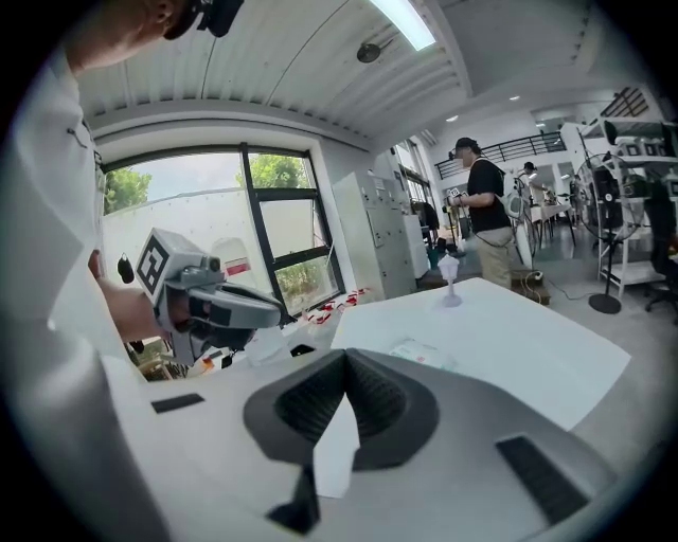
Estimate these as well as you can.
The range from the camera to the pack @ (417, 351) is 1.1 ft.
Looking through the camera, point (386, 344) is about 1.4 ft away.
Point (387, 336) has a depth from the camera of 1.6 ft.
